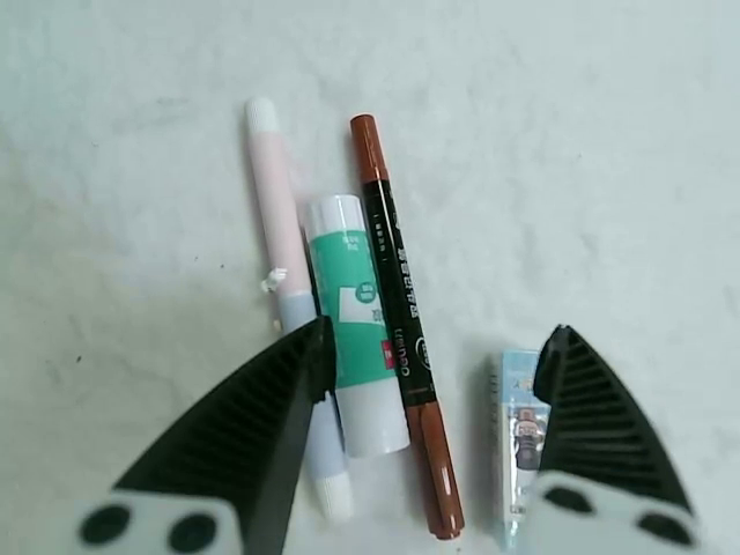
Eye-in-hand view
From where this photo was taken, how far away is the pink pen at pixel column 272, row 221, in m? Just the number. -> 0.183
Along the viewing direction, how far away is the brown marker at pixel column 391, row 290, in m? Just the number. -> 0.175
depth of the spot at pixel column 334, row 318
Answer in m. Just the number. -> 0.168
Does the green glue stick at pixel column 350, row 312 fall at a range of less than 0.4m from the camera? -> Yes.
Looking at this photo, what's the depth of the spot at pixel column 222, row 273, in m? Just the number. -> 0.184
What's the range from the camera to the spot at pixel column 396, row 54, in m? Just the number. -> 0.202
